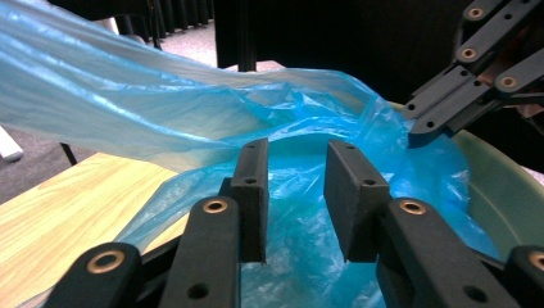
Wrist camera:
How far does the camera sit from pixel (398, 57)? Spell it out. one hundred eighteen centimetres
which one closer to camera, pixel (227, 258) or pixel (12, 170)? pixel (227, 258)
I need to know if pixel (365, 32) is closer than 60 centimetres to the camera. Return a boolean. false
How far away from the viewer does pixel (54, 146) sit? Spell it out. one hundred thirty-two centimetres
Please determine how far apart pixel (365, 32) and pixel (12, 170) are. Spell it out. one hundred sixty-four centimetres
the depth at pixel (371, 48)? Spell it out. one hundred twenty-three centimetres
